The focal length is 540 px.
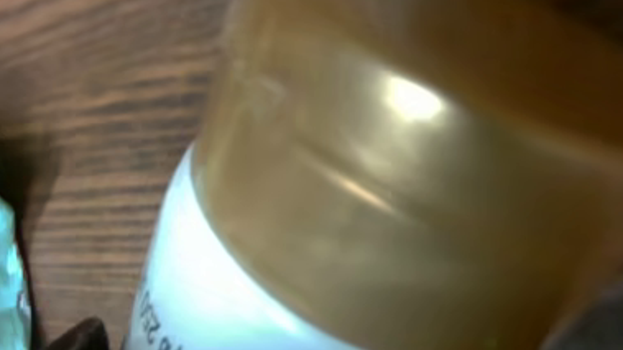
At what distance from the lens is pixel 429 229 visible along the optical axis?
0.203 ft

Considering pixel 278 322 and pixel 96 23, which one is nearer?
pixel 278 322

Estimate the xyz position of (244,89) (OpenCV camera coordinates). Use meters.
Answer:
(-0.009, -0.011, 0.069)

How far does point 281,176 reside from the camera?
6.3 cm

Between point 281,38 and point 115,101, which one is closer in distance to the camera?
point 281,38

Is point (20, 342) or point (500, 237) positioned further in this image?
point (20, 342)

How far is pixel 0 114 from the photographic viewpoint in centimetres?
13.0

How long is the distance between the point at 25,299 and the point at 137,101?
0.086m

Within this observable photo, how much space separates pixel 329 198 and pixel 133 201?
7.7 cm

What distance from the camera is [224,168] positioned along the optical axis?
66mm

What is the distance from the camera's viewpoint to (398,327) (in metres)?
0.062

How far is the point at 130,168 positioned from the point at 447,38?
0.258 feet

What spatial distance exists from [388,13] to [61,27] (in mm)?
76

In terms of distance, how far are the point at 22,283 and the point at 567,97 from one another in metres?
0.150

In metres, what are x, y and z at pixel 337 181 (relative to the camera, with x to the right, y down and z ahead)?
(0.003, 0.001, 0.061)

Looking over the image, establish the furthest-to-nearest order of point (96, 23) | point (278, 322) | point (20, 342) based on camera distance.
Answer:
point (20, 342), point (96, 23), point (278, 322)

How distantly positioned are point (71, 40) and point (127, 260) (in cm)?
5.6

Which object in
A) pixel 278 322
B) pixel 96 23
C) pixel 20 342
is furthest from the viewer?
pixel 20 342

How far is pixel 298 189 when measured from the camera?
2.45 inches

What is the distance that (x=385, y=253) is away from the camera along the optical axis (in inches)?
2.41

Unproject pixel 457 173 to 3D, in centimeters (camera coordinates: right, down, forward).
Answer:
(1.7, 0.0, 6.2)

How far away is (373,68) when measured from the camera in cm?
6.4

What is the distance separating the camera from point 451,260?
2.49 inches
